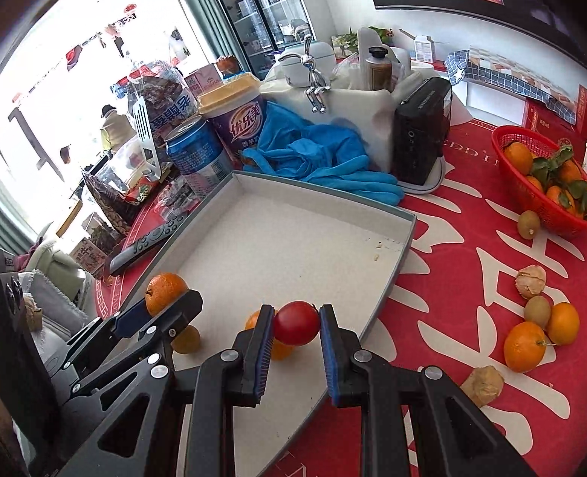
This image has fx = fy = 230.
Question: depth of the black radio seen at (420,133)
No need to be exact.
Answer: about 17 cm

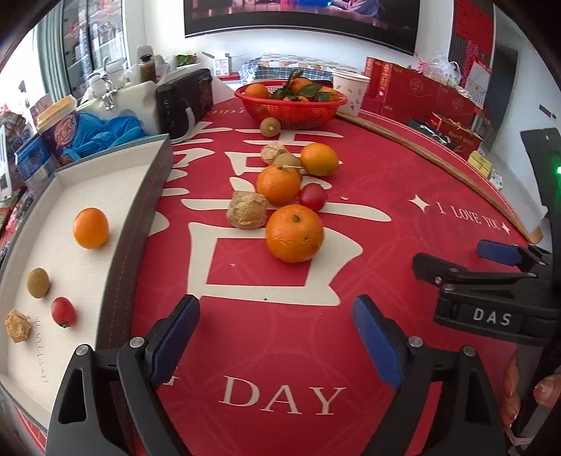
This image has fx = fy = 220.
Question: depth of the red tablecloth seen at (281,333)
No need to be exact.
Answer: about 11 cm

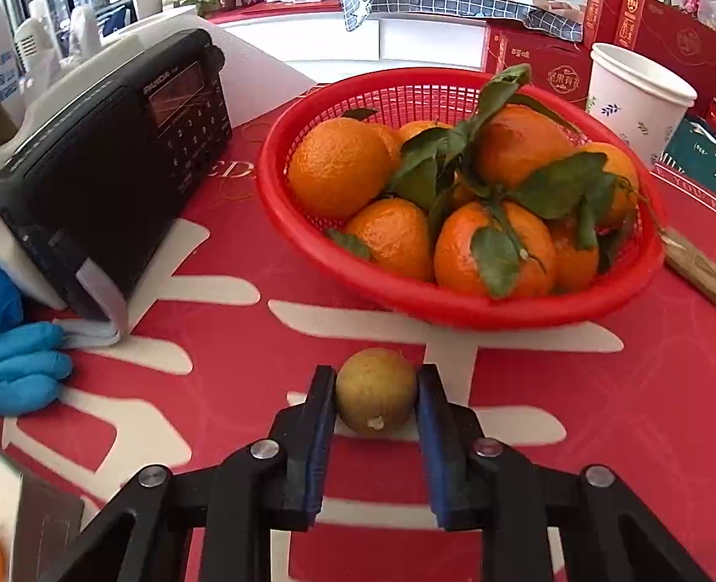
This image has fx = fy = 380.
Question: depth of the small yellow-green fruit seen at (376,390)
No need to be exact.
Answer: about 10 cm

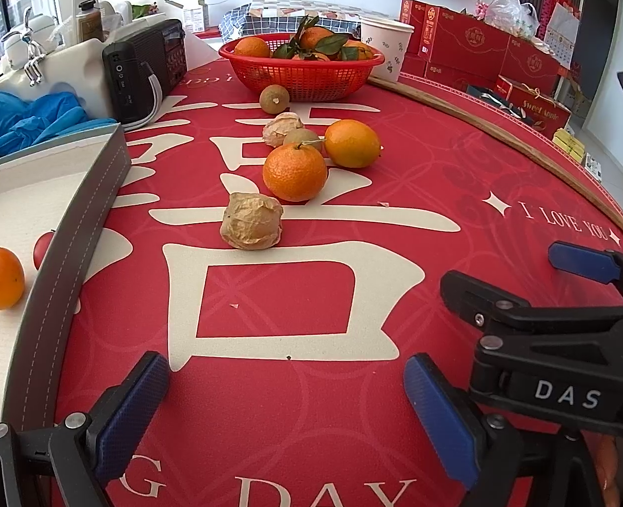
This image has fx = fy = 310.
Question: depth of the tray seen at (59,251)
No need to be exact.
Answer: about 10 cm

